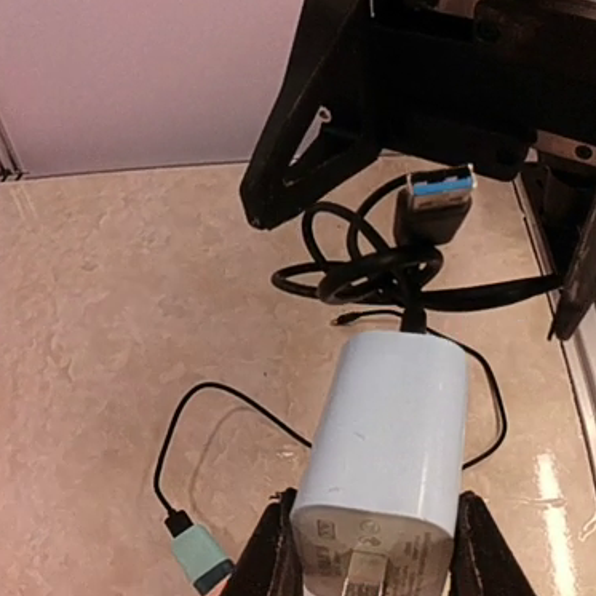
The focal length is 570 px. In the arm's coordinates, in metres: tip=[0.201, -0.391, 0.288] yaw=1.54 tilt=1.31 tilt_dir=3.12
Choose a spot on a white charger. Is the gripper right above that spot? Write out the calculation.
White charger: pixel (379, 491)
Spot straight below the gripper: (371, 522)
Offset right in the image ≈ 0.002 m
Offset up in the image ≈ -0.002 m
Image right, in the arm's axes = (cos(yaw), sin(yaw)) = (cos(1.54), sin(1.54)) = (0.031, 1.000)
Image up, in the arm's axes = (-sin(yaw), cos(yaw)) = (-1.000, 0.031)
Move = offset right · image right + offset up · image up = 0.002 · (0.031, 1.000) + (-0.002) · (-1.000, 0.031) = (0.002, 0.002) m
New position = tip + move = (0.201, -0.391) + (0.002, 0.002) = (0.203, -0.389) m
Length of the move = √(0.002² + 0.002²) = 0.003 m
Lined up (within 0.02 m)? 0.003 < 0.02, so yes
